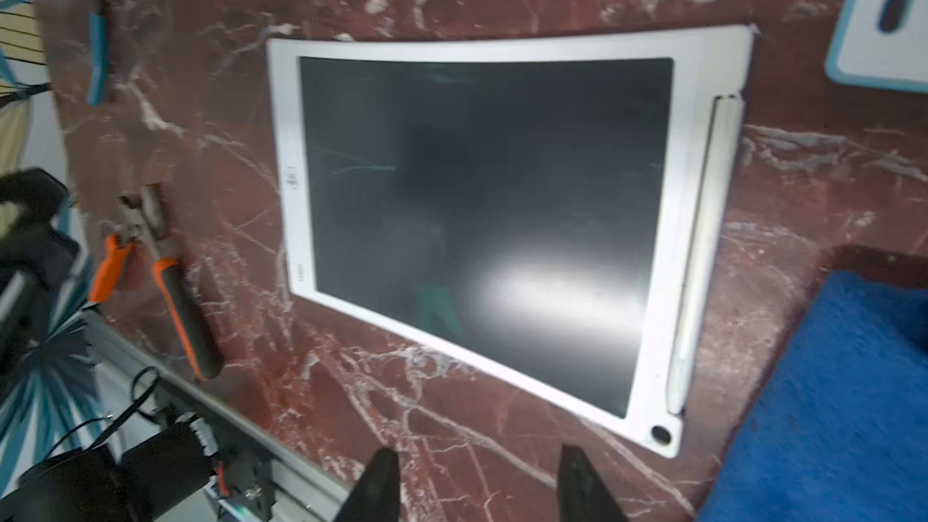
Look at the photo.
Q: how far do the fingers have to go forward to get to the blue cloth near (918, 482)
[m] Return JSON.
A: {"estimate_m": 0.019}
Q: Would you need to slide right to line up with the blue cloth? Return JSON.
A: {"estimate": true}
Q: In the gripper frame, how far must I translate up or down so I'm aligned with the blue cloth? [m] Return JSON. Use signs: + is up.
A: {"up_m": -0.030}
